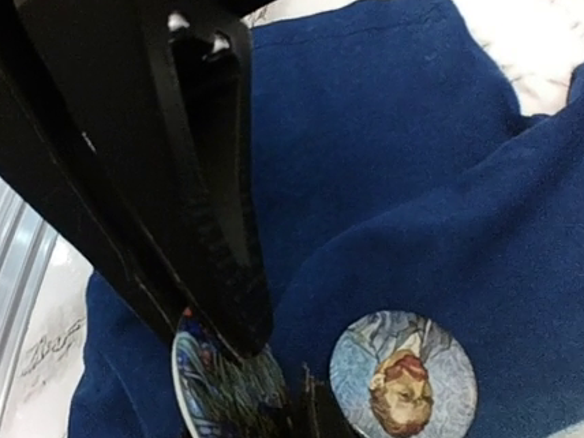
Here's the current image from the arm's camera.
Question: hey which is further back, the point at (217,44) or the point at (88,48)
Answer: The point at (217,44).

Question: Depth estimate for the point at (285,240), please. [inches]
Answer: About 6.8 inches.

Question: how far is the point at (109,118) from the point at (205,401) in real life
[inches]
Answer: About 1.9 inches.

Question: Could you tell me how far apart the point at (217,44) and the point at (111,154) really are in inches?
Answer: About 1.6 inches.

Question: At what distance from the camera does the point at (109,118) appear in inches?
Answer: About 2.6 inches.

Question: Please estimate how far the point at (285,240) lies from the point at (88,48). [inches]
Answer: About 4.7 inches.

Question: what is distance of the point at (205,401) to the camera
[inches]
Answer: About 2.8 inches.

